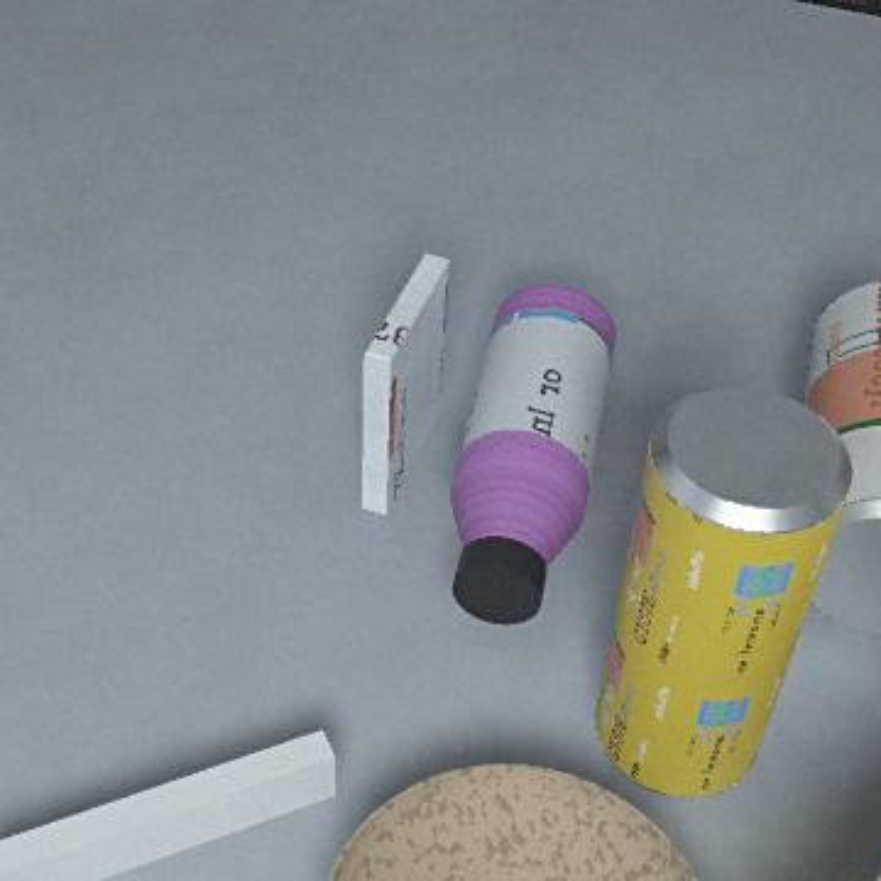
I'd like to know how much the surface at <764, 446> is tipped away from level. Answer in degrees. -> 0
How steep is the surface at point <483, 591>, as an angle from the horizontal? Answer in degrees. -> 90
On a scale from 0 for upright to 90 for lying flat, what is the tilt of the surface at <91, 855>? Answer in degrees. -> 1
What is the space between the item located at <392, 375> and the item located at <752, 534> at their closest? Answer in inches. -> 4.1
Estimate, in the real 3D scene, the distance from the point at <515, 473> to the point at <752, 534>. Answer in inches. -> 5.4
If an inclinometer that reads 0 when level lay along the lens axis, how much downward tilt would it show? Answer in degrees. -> 46
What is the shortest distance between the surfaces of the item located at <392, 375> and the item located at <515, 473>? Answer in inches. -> 0.6
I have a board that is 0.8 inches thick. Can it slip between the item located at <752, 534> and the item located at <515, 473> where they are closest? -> Yes.
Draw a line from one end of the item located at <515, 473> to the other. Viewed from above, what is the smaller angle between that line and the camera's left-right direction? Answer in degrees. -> 79
